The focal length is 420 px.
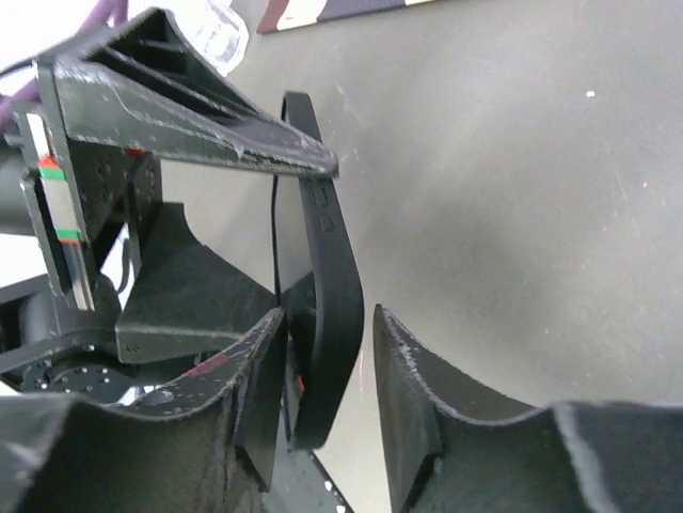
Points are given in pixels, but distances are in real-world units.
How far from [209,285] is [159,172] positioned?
0.076 meters

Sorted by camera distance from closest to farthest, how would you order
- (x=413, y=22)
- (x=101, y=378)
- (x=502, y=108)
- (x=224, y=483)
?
(x=224, y=483) → (x=502, y=108) → (x=101, y=378) → (x=413, y=22)

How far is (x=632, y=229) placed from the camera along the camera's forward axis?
0.676 feet

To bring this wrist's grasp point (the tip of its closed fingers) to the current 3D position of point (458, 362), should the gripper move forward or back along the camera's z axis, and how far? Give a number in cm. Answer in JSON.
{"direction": "forward", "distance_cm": 9.7}

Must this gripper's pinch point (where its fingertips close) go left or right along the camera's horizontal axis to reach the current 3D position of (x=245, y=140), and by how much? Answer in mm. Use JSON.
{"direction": "left", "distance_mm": 25}

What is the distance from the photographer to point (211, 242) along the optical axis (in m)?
0.409

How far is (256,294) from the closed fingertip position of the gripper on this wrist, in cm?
5.8

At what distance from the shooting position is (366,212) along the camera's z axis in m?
0.305

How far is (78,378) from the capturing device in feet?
0.889

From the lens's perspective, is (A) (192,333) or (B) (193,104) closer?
(B) (193,104)

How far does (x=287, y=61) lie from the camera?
38.9 cm

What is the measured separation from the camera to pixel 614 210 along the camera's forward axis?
0.212 meters

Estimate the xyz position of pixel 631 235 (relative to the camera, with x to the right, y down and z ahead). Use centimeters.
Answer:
(14.4, -1.2, 20.6)

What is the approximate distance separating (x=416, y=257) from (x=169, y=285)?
0.506 ft

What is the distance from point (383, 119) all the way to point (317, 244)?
0.733 feet

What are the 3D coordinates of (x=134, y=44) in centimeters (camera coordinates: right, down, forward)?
(-7.4, -7.7, 14.8)

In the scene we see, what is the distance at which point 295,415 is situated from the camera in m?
0.126

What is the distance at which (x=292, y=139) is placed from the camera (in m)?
0.136

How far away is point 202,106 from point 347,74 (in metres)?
0.235

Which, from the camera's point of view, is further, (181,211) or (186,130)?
(181,211)

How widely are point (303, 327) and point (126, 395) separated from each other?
25.6cm

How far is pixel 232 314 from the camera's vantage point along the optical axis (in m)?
0.182

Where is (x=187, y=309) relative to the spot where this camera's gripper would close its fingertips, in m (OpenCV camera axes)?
(-0.062, 0.001, 0.030)

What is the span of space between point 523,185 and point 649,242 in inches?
2.72

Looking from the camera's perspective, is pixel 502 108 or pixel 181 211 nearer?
pixel 181 211

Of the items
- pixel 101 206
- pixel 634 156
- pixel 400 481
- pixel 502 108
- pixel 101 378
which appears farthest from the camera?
pixel 101 378

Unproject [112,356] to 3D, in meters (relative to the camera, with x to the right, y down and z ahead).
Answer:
(-0.156, 0.066, 0.283)
